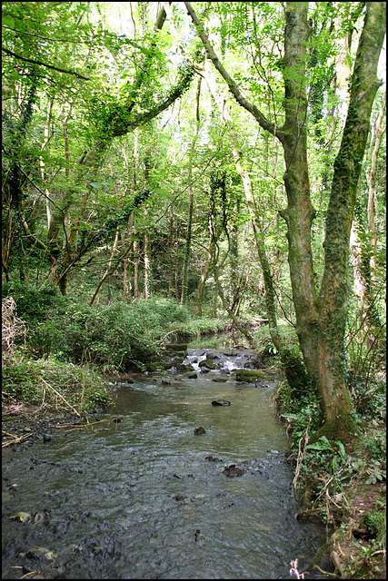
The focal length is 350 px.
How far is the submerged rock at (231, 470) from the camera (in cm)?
503.1
